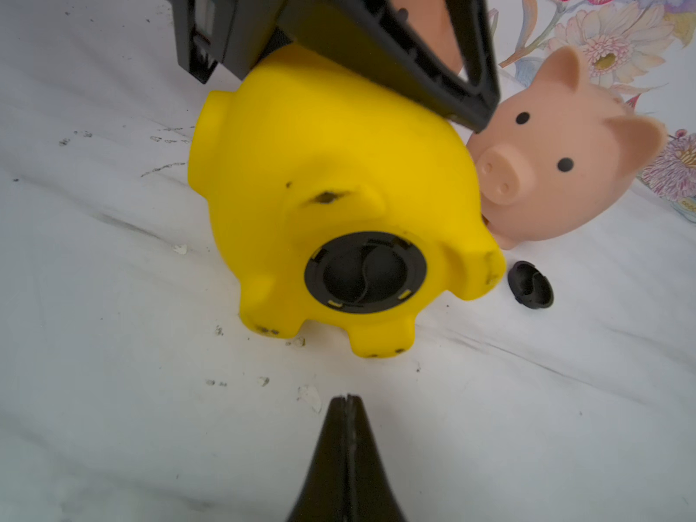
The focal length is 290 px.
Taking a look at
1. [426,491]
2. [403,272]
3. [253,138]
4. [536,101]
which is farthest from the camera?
[536,101]

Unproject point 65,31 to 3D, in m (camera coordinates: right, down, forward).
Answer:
(-0.190, -0.144, 0.187)

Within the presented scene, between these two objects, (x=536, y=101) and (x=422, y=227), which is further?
(x=536, y=101)

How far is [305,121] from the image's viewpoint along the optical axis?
8.0cm

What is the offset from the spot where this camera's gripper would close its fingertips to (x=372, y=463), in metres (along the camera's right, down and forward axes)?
(0.006, -0.004, -0.029)

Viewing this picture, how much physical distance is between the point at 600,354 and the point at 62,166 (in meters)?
0.357

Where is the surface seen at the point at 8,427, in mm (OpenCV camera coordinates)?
(-115, 52, 99)

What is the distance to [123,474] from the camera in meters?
0.104

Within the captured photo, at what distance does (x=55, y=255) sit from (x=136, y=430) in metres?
0.080

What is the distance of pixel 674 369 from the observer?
0.795ft

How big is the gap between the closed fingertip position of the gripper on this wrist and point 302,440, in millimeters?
43

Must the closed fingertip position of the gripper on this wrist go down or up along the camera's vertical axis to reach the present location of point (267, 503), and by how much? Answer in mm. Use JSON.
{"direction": "down", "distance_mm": 39}

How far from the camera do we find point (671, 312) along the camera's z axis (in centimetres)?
28.4

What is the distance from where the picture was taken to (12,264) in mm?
119

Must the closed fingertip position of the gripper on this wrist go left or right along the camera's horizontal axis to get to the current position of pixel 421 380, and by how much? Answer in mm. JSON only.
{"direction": "right", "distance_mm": 40}

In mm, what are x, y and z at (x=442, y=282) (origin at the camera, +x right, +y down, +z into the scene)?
(35, 7, 109)

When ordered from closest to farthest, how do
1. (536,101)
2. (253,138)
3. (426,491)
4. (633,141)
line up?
(253,138), (426,491), (633,141), (536,101)

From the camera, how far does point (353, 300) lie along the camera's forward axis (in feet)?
0.374

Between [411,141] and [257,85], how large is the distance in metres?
0.048

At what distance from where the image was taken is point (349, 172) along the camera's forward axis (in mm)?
79

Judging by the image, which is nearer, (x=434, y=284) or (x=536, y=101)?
(x=434, y=284)

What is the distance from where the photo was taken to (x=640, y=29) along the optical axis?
0.382 metres

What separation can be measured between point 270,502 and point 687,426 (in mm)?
290

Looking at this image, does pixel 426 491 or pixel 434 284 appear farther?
pixel 426 491

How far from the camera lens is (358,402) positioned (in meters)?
0.090

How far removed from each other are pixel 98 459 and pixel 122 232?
0.089m

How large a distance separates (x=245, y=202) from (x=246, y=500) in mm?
103
